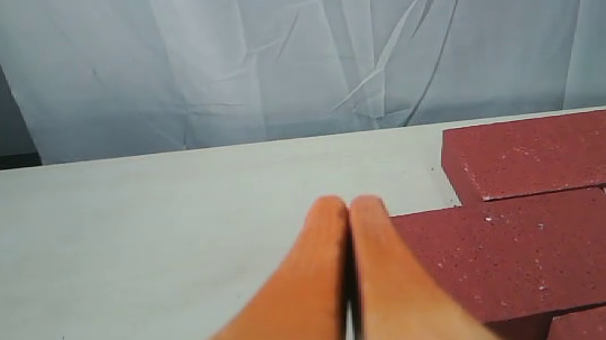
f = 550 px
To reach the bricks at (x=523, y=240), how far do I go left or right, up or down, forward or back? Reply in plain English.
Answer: Approximately 5.8 in right, 8.0 in down and 11.3 in forward.
